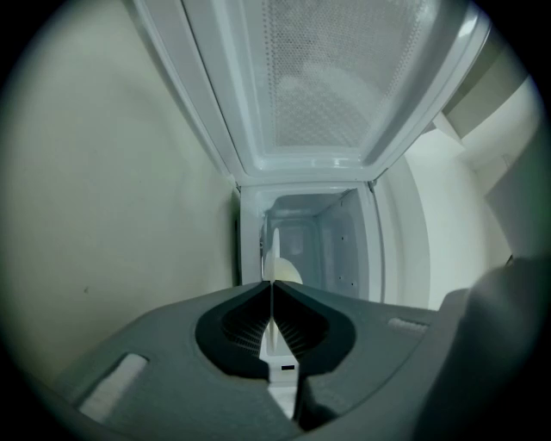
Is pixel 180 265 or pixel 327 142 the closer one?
pixel 180 265

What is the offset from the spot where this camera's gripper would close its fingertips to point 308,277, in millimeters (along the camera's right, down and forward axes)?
(116, 157, 311)

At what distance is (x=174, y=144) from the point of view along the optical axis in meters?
0.082

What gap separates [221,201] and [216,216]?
0.027 metres

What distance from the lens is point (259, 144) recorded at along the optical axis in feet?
0.435

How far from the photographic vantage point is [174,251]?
0.277 ft

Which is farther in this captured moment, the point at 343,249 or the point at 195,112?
the point at 343,249

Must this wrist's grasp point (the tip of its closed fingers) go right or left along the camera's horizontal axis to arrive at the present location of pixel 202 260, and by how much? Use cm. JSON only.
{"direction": "left", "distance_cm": 8.1}

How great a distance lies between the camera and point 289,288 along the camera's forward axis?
0.088 meters

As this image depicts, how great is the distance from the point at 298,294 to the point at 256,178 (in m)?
0.154

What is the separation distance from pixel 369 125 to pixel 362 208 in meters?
0.136

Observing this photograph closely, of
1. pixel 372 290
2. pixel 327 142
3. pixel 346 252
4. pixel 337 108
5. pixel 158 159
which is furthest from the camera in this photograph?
pixel 346 252

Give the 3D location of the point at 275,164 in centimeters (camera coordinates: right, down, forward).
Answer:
(0.4, -6.8, 15.9)

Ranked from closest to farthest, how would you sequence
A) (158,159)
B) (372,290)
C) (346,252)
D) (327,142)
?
(158,159), (327,142), (372,290), (346,252)

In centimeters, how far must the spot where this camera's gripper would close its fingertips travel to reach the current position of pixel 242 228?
10.9

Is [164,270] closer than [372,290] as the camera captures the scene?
Yes

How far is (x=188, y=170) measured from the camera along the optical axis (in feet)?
0.340

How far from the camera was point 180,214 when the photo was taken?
0.095 m

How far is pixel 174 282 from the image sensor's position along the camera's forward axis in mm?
79

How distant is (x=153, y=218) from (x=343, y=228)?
0.341m

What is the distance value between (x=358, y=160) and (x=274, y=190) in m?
0.134

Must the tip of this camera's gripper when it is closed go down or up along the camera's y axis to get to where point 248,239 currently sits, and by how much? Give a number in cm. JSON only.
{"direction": "up", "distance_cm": 2.1}

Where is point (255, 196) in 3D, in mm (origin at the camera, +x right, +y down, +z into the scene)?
(-29, -34, 207)

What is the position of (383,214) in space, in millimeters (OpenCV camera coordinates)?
(198, -5, 192)

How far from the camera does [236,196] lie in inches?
8.41

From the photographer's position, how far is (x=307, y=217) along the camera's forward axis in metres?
0.451

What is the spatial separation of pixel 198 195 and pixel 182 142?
0.053 m
